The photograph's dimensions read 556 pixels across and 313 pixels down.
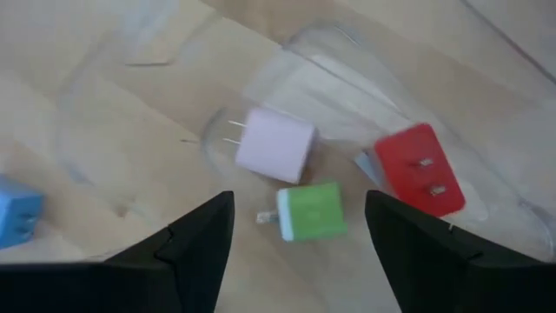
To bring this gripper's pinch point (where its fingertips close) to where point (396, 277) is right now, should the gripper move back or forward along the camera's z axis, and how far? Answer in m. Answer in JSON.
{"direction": "back", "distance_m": 0.024}

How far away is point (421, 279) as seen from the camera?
73mm

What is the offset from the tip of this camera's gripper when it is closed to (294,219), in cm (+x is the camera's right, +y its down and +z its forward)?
(0.0, 2.0, 5.8)

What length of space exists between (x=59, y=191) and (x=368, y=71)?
277mm

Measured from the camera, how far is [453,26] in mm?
185

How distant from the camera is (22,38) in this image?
10.10 inches

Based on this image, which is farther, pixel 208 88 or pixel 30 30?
pixel 30 30

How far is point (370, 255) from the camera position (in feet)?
0.637

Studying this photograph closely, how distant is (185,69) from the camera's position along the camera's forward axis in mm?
224

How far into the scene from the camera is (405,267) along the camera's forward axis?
81 mm

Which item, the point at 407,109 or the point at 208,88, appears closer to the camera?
the point at 407,109

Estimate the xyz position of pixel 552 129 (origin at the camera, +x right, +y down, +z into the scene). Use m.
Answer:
(0.171, -0.016, 0.173)

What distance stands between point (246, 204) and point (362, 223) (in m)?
0.085

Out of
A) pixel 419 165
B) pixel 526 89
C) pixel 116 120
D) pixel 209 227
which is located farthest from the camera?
pixel 116 120

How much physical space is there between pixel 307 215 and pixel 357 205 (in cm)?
4.8

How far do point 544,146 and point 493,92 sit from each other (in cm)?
4.5

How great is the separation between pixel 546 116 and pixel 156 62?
10.85 inches

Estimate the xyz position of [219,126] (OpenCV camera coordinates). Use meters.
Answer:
(-0.044, -0.022, 0.218)

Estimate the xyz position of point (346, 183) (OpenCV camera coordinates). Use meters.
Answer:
(0.049, 0.020, 0.198)

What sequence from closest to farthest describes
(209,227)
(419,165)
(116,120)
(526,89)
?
(209,227) → (419,165) → (526,89) → (116,120)

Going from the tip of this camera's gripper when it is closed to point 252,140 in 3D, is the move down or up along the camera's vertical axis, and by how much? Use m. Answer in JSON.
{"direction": "up", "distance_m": 0.028}

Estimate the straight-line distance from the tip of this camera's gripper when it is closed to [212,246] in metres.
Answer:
0.041

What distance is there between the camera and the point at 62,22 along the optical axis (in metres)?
0.248

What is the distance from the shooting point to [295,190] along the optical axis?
0.171 m

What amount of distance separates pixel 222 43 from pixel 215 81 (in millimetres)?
30

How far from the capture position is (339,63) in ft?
0.656

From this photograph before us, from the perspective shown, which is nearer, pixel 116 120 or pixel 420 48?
pixel 420 48
